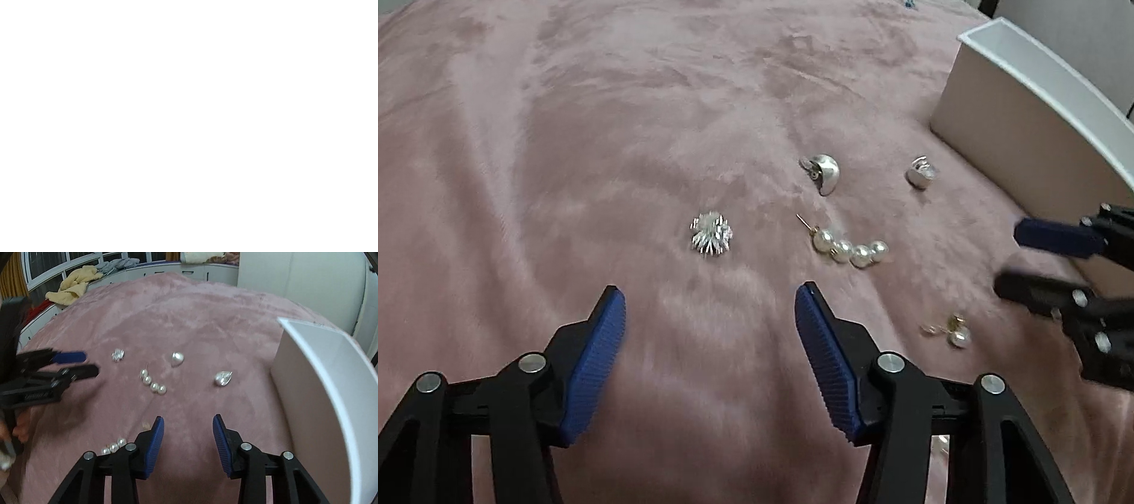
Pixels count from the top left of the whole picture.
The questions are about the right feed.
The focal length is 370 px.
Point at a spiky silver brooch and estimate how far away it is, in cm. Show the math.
Location: (711, 234)
Opposite edges: (692, 235), (732, 232)
Apparent size = sqrt((732 - 692)**2 + (235 - 232)**2) = 40 px
True size ~ 1.9 cm
Depth = focal length * true size / apparent size = 370 * 1.9 / 40 = 17.6 cm
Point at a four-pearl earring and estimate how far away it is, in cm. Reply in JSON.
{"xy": [849, 249], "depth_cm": 17.7}
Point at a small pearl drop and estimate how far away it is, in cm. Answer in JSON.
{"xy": [952, 329], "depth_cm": 15.6}
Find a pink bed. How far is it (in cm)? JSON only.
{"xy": [521, 146], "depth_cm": 19.9}
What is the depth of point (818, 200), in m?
0.207
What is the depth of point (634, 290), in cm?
14.2
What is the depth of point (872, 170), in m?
0.229
